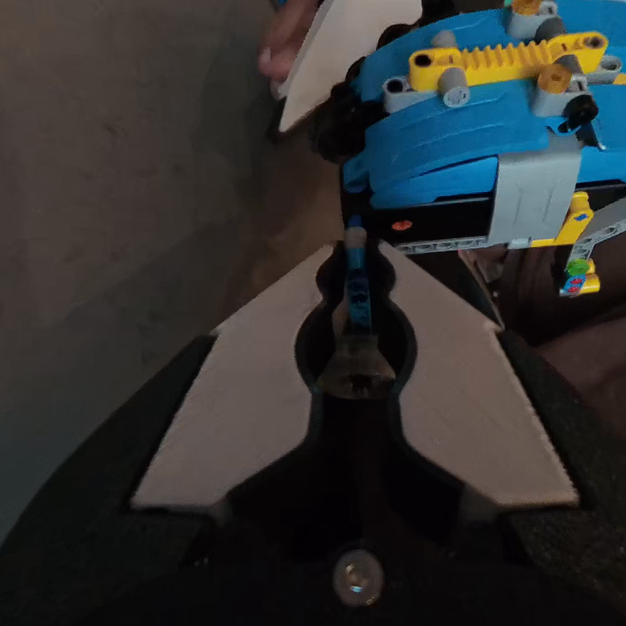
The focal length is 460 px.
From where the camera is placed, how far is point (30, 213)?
140mm

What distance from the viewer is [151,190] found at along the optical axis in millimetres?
177

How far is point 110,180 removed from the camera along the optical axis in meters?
0.164

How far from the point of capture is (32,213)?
0.460 ft

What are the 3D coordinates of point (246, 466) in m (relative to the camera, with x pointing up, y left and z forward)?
(-0.022, 0.009, 0.071)

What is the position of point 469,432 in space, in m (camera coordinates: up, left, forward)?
(-0.019, -0.026, 0.072)

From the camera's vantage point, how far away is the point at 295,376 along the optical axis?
3.36 inches

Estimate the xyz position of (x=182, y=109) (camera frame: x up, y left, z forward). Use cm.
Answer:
(9.2, 5.6, 20.5)

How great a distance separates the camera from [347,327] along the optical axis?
148 mm

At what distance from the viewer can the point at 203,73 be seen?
226mm

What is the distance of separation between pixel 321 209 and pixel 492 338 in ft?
0.664

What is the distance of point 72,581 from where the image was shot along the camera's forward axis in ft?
0.200

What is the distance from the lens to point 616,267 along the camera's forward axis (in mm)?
377

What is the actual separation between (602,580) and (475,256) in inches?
14.61
